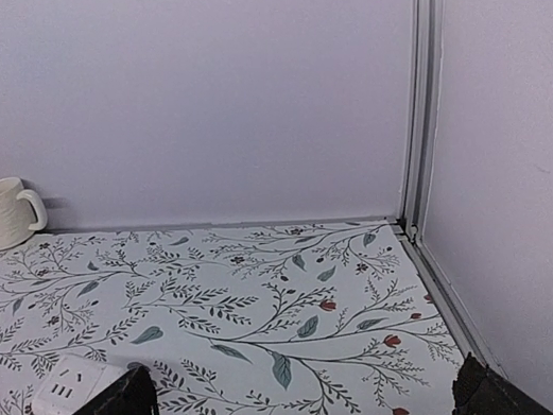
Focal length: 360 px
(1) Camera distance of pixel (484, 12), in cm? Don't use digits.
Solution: twenty-eight centimetres
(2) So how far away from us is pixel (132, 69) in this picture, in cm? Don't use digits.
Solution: forty-three centimetres
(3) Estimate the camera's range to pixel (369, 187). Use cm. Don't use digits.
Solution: fifty centimetres
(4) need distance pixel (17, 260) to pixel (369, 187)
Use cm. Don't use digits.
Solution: fifty-two centimetres
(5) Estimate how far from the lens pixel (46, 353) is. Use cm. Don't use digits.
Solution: twenty-eight centimetres
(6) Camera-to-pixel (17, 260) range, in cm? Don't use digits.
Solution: forty-two centimetres
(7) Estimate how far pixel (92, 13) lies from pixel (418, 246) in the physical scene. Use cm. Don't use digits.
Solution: fifty-four centimetres
